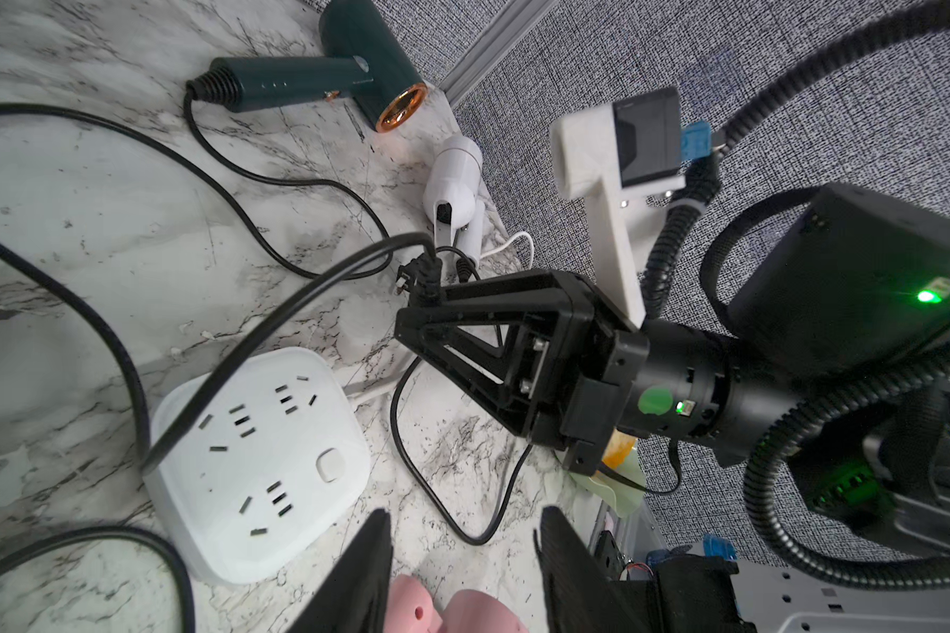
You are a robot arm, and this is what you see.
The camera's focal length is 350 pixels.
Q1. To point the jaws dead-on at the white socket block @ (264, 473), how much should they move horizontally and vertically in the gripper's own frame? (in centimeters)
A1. 9.7 left, then 5.4 down

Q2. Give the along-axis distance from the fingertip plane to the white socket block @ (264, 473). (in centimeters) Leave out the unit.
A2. 6.3

